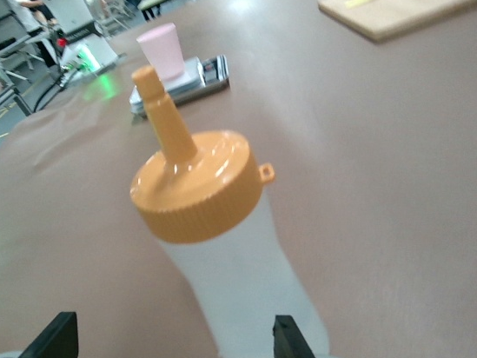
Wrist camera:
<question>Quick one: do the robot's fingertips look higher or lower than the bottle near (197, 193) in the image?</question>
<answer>lower</answer>
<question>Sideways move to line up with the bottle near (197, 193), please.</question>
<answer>right 0.9 cm</answer>
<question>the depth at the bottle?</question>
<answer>11.7 cm</answer>
